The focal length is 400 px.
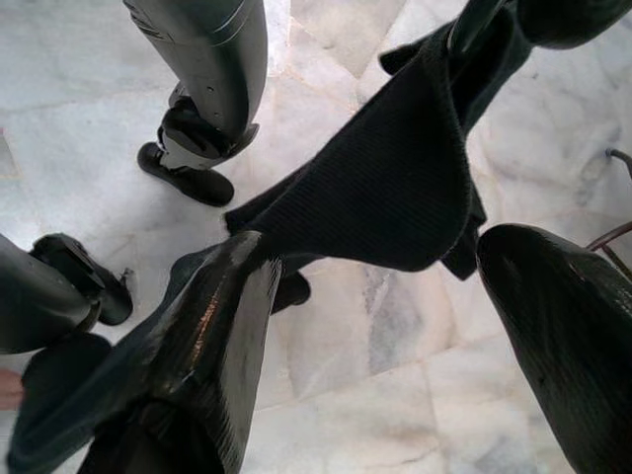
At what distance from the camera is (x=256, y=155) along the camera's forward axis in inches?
33.65

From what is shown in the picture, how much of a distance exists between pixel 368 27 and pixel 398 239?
41.79 inches

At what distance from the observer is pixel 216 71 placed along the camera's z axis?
1.076ft

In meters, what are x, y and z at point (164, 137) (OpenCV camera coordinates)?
(-0.186, -0.115, 0.487)

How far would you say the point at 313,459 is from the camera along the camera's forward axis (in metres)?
0.81

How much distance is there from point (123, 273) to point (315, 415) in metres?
0.47

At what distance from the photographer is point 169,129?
1.484ft

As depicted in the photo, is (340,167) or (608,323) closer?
(608,323)

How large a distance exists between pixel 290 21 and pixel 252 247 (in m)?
1.00

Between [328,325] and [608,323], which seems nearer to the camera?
[608,323]

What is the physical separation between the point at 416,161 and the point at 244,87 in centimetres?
29.2

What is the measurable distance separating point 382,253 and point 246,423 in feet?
0.20

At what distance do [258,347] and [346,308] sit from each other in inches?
32.25

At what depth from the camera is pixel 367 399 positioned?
0.87 m

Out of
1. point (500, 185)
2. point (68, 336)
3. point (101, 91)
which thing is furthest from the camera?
point (500, 185)

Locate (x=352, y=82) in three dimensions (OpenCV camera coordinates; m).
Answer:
(0.087, -0.367, 0.979)

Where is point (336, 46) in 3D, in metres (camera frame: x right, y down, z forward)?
(0.048, -0.455, 0.979)

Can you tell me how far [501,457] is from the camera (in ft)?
3.15

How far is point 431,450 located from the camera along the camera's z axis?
901 mm

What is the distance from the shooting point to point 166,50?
316mm

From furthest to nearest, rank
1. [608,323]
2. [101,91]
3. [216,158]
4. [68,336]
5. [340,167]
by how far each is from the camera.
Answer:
[101,91] > [216,158] > [68,336] > [340,167] > [608,323]

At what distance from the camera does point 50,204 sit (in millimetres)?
713
